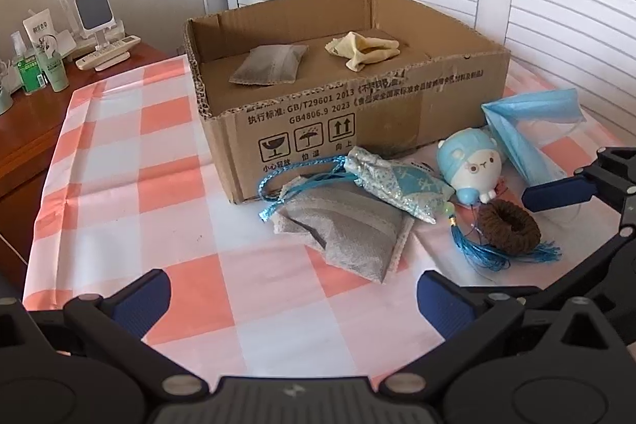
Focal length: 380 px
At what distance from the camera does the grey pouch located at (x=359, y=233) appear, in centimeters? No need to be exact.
22
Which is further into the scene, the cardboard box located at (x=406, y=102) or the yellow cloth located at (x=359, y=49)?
yellow cloth
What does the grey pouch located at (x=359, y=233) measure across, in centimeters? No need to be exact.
8
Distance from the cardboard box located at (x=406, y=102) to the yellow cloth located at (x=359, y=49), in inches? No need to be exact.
5
